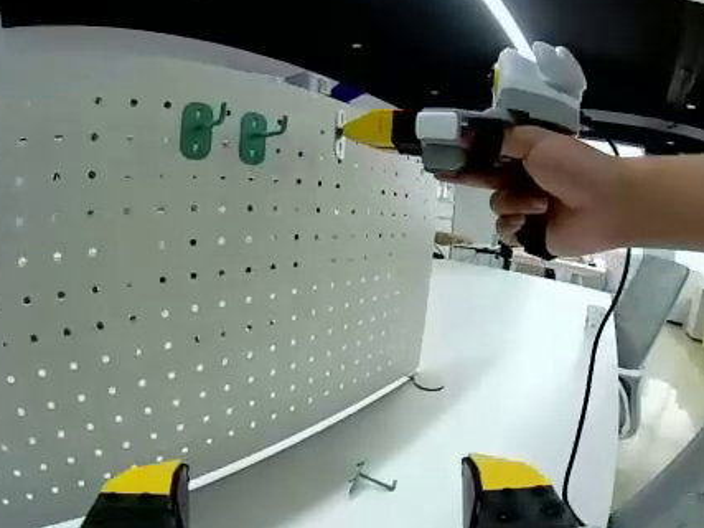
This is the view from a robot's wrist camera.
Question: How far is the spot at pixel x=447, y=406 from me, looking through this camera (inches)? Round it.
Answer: Looking through the camera, the spot at pixel x=447, y=406 is about 18 in away.

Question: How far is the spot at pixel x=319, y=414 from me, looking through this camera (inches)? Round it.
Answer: Looking through the camera, the spot at pixel x=319, y=414 is about 15 in away.

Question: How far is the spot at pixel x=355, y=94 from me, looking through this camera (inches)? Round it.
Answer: Looking through the camera, the spot at pixel x=355, y=94 is about 155 in away.

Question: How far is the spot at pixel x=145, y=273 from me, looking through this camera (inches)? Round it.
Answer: Looking through the camera, the spot at pixel x=145, y=273 is about 9 in away.

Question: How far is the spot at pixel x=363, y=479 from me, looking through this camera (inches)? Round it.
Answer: Looking through the camera, the spot at pixel x=363, y=479 is about 12 in away.

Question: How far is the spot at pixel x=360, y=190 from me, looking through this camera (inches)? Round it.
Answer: Looking through the camera, the spot at pixel x=360, y=190 is about 15 in away.

